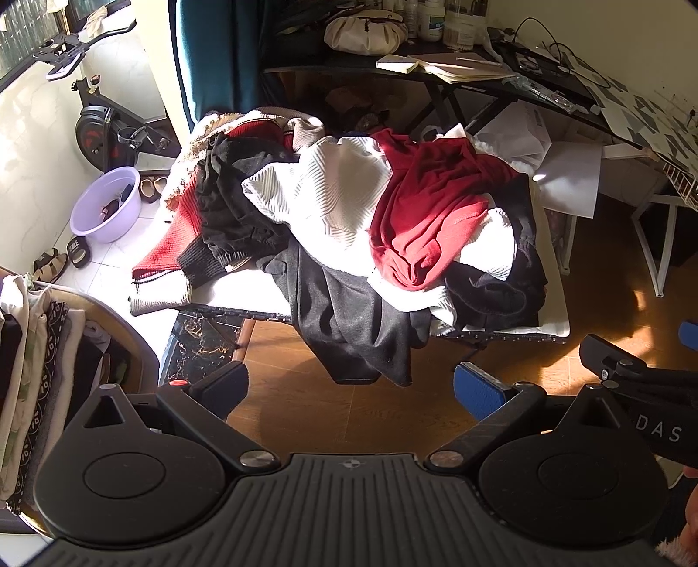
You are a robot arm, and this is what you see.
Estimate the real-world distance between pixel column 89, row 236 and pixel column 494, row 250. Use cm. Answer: Roughly 167.2 cm.
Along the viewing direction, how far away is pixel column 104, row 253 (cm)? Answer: Roughly 126.7 cm.
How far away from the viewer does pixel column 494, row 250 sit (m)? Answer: Roughly 0.455 m.
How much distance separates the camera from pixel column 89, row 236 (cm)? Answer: Roughly 119.7 cm.
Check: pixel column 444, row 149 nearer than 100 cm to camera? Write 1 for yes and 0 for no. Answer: 1
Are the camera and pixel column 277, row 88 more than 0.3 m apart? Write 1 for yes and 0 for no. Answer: 1
